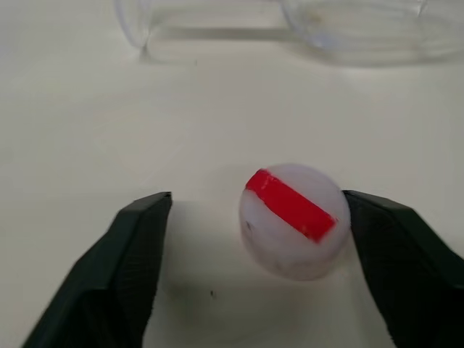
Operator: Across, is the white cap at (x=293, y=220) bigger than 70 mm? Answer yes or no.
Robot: no
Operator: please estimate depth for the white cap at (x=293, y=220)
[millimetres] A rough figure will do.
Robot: 84
